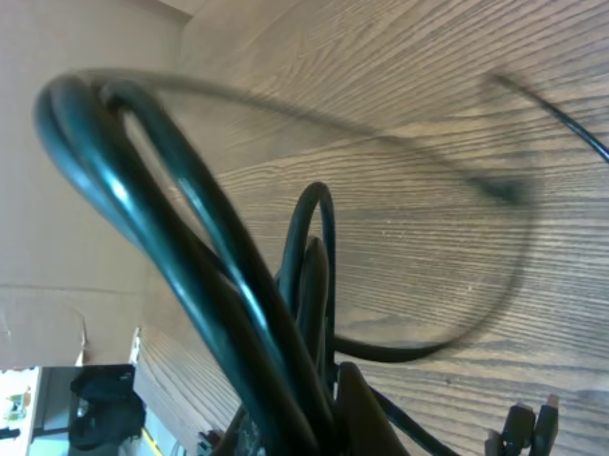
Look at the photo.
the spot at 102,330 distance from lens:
909 millimeters
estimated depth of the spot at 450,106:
336 millimeters
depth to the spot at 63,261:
870 millimeters
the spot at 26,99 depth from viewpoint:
834 millimeters
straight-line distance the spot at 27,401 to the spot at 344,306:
3805 millimeters
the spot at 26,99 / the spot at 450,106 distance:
820 millimeters
